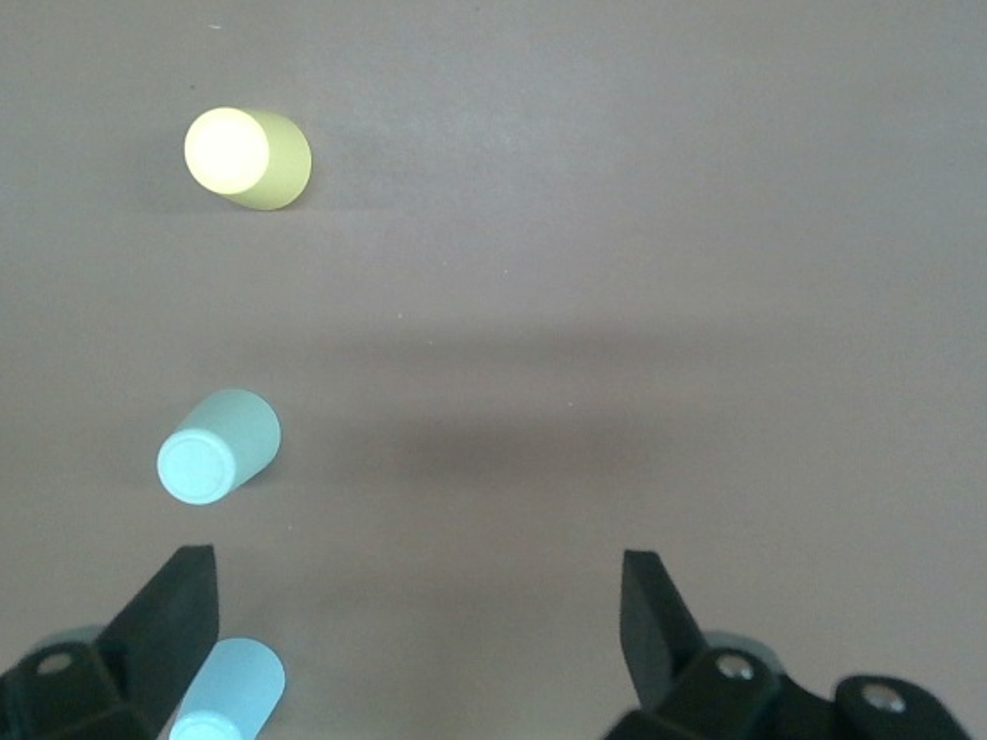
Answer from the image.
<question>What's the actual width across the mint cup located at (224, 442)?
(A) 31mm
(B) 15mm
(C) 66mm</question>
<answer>C</answer>
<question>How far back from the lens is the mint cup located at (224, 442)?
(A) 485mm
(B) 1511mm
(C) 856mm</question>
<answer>A</answer>
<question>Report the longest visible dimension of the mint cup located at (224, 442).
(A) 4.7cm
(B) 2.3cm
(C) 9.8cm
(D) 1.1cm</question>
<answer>C</answer>
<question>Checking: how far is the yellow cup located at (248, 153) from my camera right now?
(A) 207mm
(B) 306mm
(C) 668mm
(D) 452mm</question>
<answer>D</answer>
